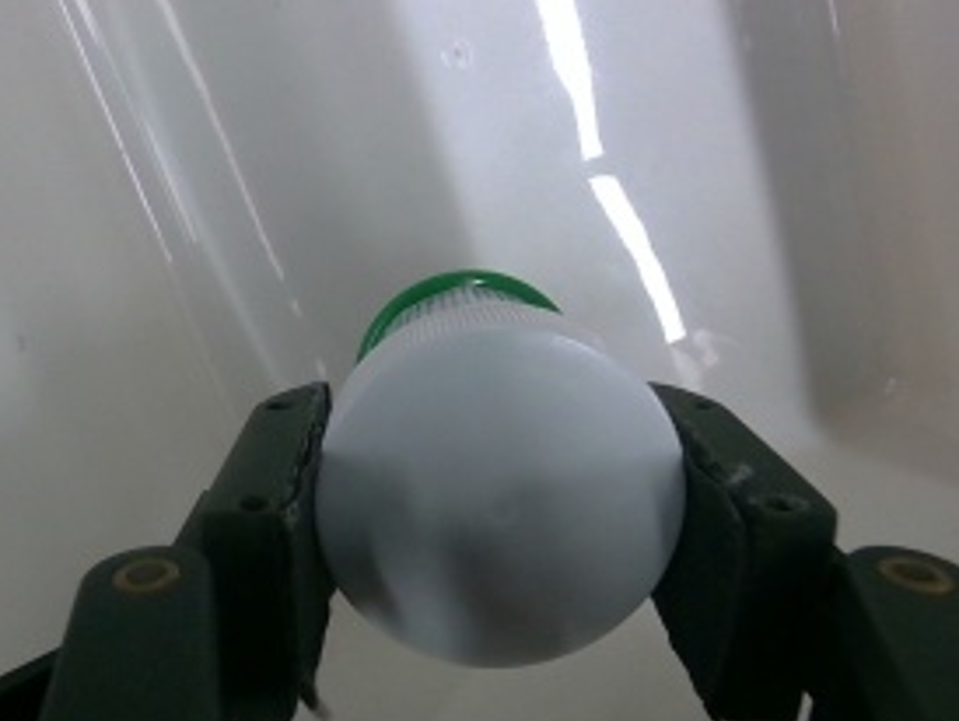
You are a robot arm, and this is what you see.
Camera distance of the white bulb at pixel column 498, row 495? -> 8.3 cm
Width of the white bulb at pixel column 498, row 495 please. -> 4.1 cm
